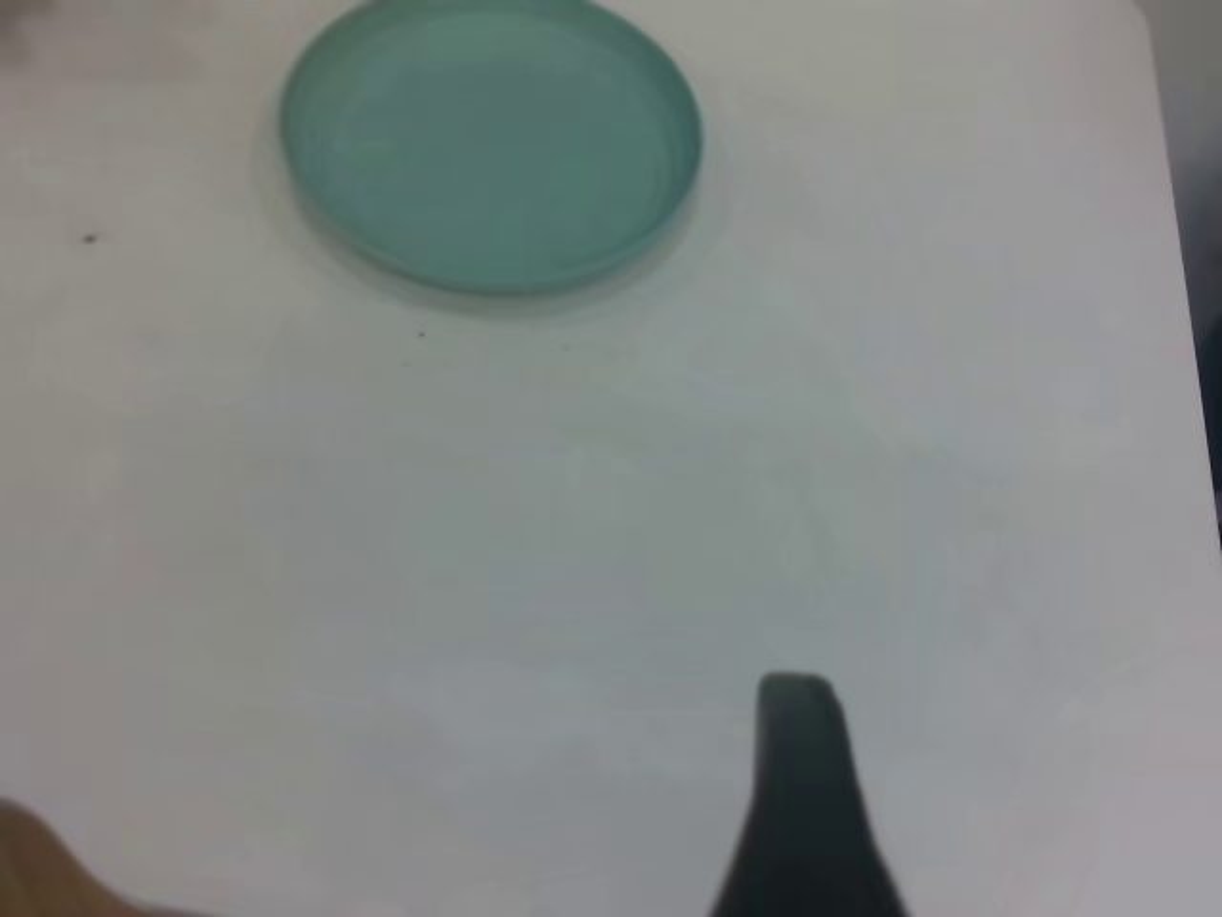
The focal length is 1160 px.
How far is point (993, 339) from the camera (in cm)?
55.1
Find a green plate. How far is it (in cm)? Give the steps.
Position in the image: (489, 144)
Endpoints: (285, 147), (701, 147)
Size in the image = 701 - 285 = 416 px
Real size ≈ 20.1 cm
Depth = focal length × real size / size in the image = 1160 × 20.1 / 416 = 56.0 cm
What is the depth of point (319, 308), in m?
0.522
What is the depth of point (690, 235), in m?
0.566
